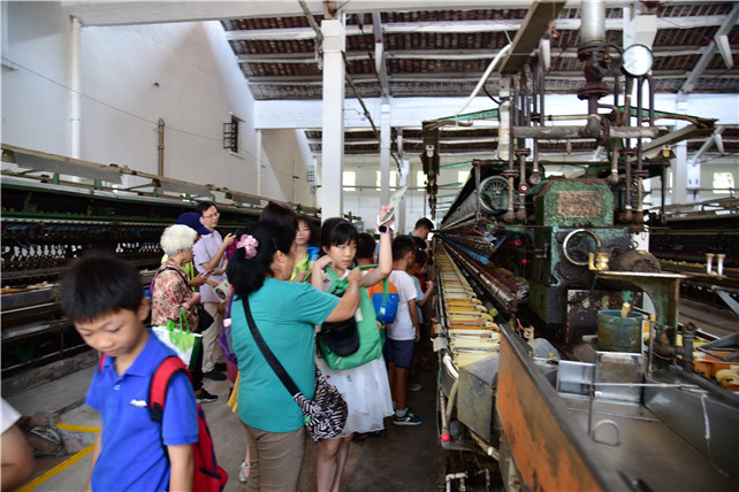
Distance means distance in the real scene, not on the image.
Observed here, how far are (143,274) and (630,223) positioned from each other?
520cm

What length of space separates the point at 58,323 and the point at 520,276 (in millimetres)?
4691

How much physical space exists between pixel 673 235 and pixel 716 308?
2162mm

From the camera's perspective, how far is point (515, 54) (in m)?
3.65

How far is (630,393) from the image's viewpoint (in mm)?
1733

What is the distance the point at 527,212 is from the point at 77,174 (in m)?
4.85

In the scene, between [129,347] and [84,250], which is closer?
[129,347]

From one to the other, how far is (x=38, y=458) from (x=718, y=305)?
344 inches

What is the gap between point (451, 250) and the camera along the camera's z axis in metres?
12.4

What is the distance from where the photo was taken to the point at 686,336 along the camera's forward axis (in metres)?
1.80

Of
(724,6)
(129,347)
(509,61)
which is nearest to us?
(129,347)

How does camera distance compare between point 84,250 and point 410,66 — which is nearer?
point 84,250

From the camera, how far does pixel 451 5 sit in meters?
6.22

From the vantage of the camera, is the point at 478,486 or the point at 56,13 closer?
the point at 478,486

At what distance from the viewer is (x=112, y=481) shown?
1.26 meters

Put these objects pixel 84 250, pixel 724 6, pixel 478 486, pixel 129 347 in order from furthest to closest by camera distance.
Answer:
pixel 724 6 → pixel 84 250 → pixel 478 486 → pixel 129 347

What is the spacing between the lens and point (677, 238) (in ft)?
26.8

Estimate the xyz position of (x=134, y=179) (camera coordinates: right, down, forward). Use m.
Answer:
(-4.47, -1.26, 7.84)

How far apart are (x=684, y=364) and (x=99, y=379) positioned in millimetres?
2328

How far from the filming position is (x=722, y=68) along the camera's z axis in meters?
11.4

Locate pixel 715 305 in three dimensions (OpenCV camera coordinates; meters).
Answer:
(5.59, 0.96, 6.68)

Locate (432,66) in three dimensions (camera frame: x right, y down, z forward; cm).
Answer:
(185, -530, 1216)

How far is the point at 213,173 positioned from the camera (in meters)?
11.3
